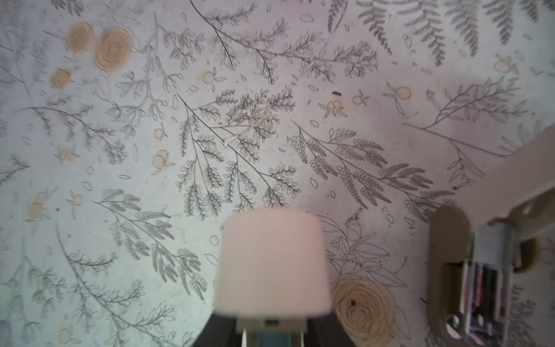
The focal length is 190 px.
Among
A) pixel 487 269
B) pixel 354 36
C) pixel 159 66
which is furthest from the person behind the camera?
pixel 159 66

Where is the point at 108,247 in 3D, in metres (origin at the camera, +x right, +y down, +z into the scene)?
(-0.122, 0.054, 0.142)

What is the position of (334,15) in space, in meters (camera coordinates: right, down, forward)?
(0.043, -0.102, 0.138)

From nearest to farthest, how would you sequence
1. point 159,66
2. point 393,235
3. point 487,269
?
point 487,269, point 393,235, point 159,66

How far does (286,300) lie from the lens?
65 millimetres

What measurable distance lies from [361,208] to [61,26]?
29.8 centimetres

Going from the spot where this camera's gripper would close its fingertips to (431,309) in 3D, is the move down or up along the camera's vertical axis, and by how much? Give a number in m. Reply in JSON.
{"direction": "down", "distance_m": 0.020}

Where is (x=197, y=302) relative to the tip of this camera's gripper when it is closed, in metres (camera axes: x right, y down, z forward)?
(-0.049, 0.031, 0.032)

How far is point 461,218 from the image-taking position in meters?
0.091

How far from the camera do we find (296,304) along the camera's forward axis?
6.5 cm

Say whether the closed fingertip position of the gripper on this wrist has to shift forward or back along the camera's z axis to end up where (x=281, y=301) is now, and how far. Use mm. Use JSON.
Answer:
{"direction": "back", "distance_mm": 30}

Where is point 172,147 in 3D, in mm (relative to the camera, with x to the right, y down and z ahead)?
(-76, -14, 145)

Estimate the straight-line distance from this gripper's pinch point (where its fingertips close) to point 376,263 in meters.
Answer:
0.063

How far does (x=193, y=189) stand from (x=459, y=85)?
0.596 feet

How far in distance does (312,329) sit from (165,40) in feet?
0.664

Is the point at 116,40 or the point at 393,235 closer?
the point at 393,235

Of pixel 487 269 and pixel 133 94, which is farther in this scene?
pixel 133 94

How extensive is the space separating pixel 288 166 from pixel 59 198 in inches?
7.25

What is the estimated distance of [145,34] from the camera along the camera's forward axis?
16.3cm

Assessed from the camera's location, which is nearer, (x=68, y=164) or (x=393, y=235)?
(x=393, y=235)

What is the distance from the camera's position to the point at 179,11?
0.527ft

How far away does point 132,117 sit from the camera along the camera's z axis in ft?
0.506

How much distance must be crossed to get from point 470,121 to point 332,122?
0.258 ft

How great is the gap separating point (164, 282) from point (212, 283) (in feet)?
0.113

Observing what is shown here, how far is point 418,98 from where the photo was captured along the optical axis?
0.121 metres

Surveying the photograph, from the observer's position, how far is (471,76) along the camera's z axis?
11.8 cm

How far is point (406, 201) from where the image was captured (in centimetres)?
11.4
